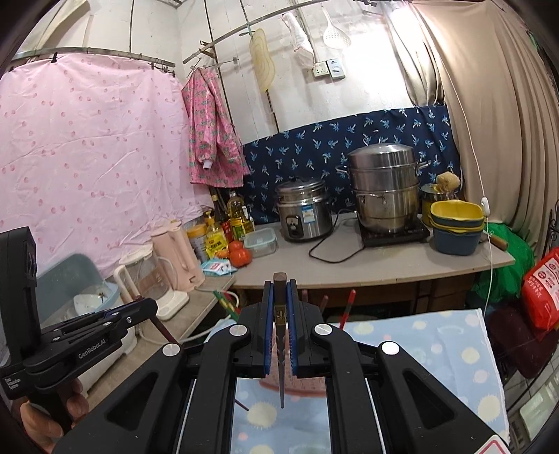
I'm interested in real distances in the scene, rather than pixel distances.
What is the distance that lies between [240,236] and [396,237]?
0.74 meters

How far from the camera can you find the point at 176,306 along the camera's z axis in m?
0.62

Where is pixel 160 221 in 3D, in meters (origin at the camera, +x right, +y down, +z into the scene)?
(-0.579, -0.064, 0.927)

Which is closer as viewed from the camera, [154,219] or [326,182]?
[154,219]

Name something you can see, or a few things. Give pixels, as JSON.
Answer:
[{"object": "dark brown chopstick", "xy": [280, 335]}]

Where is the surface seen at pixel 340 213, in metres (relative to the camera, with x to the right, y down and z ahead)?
(0.347, -0.126, 1.224)

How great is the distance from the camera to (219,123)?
40.72 inches

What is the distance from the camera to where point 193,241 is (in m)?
0.98

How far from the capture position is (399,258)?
673 millimetres

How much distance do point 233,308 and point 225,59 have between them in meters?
1.49

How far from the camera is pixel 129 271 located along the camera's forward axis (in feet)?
1.83

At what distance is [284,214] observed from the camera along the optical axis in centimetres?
96.1

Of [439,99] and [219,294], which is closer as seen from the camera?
[219,294]

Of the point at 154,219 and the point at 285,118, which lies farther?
the point at 285,118

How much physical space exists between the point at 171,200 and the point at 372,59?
1.36 meters

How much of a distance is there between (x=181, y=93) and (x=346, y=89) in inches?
38.36

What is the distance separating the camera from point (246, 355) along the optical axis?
6.8 centimetres

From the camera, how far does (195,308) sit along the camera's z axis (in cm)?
63.3
